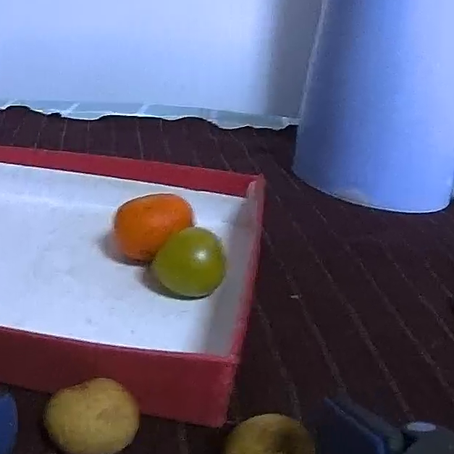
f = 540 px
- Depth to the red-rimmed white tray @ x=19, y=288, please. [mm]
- ~268 millimetres.
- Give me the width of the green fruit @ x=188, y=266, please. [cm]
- ~3.5 centimetres.
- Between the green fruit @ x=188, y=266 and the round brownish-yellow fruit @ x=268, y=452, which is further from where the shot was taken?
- The green fruit.
